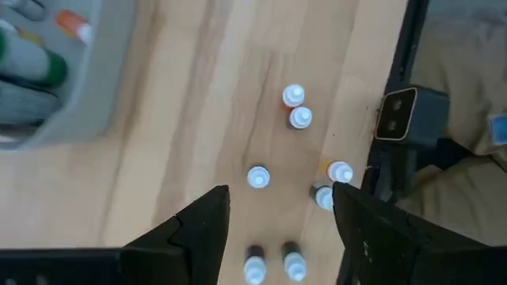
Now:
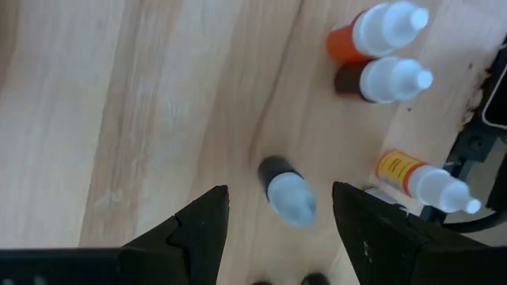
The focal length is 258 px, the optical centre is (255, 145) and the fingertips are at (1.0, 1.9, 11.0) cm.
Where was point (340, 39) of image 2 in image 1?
[281, 100]
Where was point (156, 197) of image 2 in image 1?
[194, 188]
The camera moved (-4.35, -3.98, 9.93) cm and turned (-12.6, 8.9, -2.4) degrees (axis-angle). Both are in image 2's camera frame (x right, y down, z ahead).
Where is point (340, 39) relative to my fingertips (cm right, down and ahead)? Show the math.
In image 1: (281, 100)
Lens distortion: small
Without the rotation = (281, 100) rotated by (12.6, -8.9, 2.4) degrees = (244, 39)
Parallax in x = 244 - 340 = -96 px
Pixels from centre = 244 - 255 = -11 px
Depth = (focal length * move right - pixels from centre * move ahead) / parallax = (258 * (-4.35) - (-11) * 9.93) / (-96) = (-1122.3 - (-109.23)) / (-96) = -1013.07 / (-96) = 10.6 cm
Right of the camera = (x - centre x) * depth / focal length = (340 - 255) * 10.6 / 258 = 3.5 cm
Down from the camera = (y - centre y) * depth / focal length = (39 - 145) * 10.6 / 258 = -4.4 cm
From the fingertips = (right, down, depth) - fingertips = (3.5, -4.4, 10.6) - (1.0, 1.9, 11.0) = (2.5, -6.3, -0.4) cm
Between the fingers? no
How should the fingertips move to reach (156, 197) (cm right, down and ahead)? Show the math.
In image 1: (194, 188)
Lens distortion: small
Without the rotation = (194, 188) rotated by (12.6, -8.9, 2.4) degrees = (150, 128)
Parallax in y = 128 - 197 = -69 px
Pixels from centre = 128 - 145 = -17 px
Depth = (focal length * move down - pixels from centre * move ahead) / parallax = (258 * (-3.98) - (-17) * 9.93) / (-69) = (-1026.84 - (-168.81)) / (-69) = -858.03 / (-69) = 12.4 cm
Right of the camera = (x - centre x) * depth / focal length = (156 - 255) * 12.4 / 258 = -4.8 cm
Down from the camera = (y - centre y) * depth / focal length = (197 - 145) * 12.4 / 258 = 2.5 cm
From the fingertips = (right, down, depth) - fingertips = (-4.8, 2.5, 12.4) - (1.0, 1.9, 11.0) = (-5.8, 0.6, 1.4) cm
Between the fingers? no
